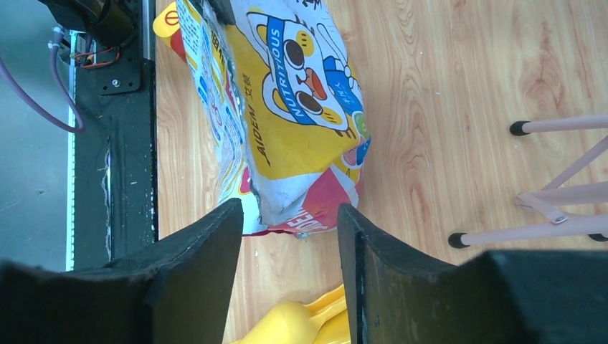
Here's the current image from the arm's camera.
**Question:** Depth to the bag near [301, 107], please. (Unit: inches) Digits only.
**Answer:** 8.7

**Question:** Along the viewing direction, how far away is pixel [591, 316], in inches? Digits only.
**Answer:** 1.2

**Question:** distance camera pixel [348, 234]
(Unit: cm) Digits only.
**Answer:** 10.9

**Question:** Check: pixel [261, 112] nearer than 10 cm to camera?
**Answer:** no

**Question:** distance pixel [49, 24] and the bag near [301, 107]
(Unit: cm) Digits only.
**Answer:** 52.0

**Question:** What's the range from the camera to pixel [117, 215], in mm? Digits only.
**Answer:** 436

